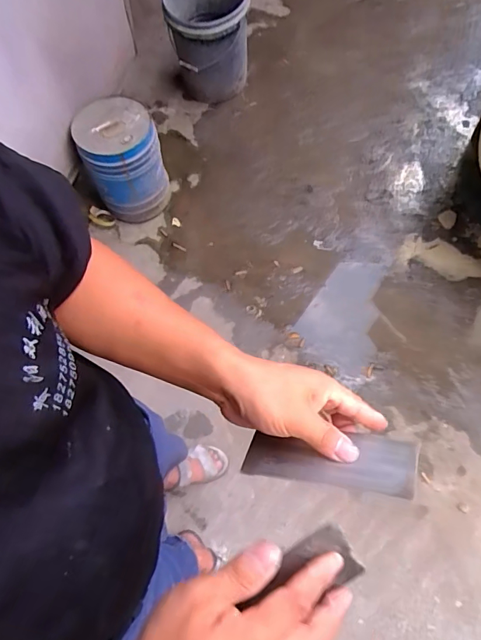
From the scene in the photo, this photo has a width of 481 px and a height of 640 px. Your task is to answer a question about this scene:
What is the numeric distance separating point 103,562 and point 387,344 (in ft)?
4.726

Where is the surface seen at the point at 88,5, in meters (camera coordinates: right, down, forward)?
(-0.491, -1.016, 1.444)

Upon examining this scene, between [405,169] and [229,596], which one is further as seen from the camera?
[405,169]

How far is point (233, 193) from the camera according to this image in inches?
73.04

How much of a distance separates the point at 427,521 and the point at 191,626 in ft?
4.430

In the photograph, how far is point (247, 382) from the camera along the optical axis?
1.151 feet

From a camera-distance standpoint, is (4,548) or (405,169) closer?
(4,548)

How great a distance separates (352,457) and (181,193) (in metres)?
1.667

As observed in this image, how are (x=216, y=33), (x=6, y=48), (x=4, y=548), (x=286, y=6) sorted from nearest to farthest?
1. (x=4, y=548)
2. (x=6, y=48)
3. (x=216, y=33)
4. (x=286, y=6)

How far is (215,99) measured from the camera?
2020mm

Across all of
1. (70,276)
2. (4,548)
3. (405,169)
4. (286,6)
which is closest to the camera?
(4,548)

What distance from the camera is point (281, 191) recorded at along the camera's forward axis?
6.024ft

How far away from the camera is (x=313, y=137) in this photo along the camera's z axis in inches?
77.21

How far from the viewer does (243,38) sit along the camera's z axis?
1.822 m

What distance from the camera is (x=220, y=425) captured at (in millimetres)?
1485

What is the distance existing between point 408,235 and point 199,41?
1.080 metres

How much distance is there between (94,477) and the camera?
1.115 ft

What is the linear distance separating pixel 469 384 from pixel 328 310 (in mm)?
549

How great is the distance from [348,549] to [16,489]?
22.0cm

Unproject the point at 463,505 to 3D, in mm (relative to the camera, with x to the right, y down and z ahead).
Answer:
(729, 607, 1461)

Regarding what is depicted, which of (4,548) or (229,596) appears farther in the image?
(229,596)

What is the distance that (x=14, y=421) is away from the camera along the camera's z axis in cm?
25.1

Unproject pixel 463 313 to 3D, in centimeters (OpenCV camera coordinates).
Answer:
(81.5, -2.5, 163.7)
